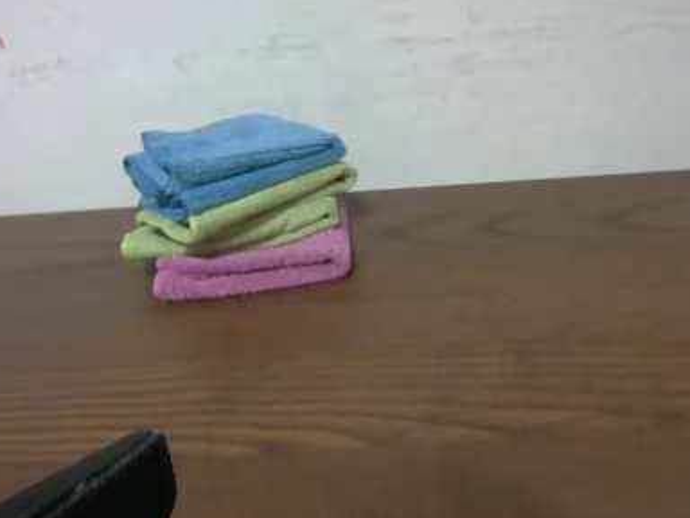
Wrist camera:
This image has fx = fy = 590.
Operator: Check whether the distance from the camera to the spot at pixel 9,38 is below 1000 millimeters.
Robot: Yes.
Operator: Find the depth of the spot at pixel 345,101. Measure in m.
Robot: Roughly 0.633 meters.
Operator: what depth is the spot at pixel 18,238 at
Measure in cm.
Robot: It's roughly 65.9 centimeters from the lens.
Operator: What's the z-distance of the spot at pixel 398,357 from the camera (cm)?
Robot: It's about 38.6 centimeters away.
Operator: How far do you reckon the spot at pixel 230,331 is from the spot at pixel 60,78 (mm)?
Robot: Around 402 millimeters, point to point.
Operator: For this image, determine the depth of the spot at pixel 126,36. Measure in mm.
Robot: It's roughly 645 millimeters from the lens.
